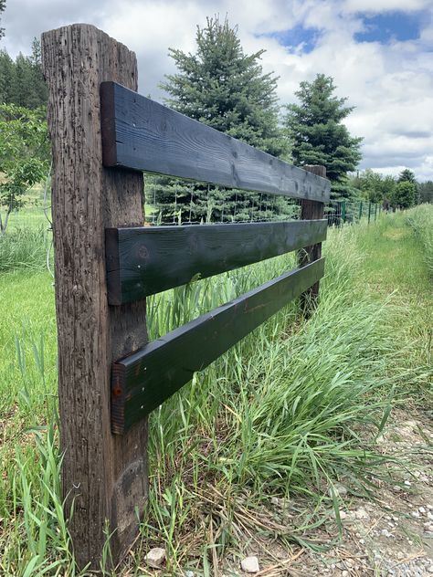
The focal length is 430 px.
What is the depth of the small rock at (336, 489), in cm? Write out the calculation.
Edge pixels: (328, 490), (347, 490)
True size ≈ 7.8 cm
Size in the image = 347 - 328 = 19 px
Distance = focal length * true size / size in the image = 430 * 7.8 / 19 = 176.5 cm
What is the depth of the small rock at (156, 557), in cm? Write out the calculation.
Edge pixels: (144, 557), (165, 557)
True size ≈ 6.6 cm
Size in the image = 165 - 144 = 21 px
Distance = focal length * true size / size in the image = 430 * 6.6 / 21 = 135.1 cm
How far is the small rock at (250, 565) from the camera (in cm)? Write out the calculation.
Edge pixels: (240, 564), (259, 564)
True size ≈ 5.9 cm
Size in the image = 259 - 240 = 19 px
Distance = focal length * true size / size in the image = 430 * 5.9 / 19 = 133.5 cm
